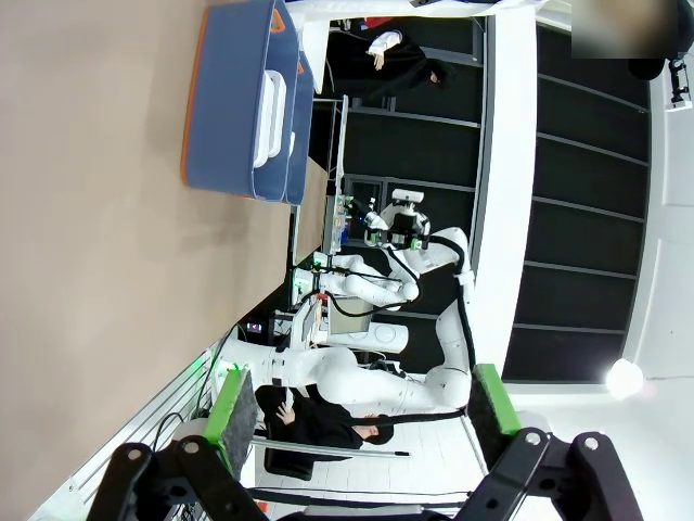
camera-to-basket at (228, 119) distance (meters): 0.43
depth to the surface at (372, 80) (meters): 2.59
the surface at (259, 138) camera depth (meters): 0.49
distance the surface at (259, 138) to the basket at (228, 119) (meters): 0.07
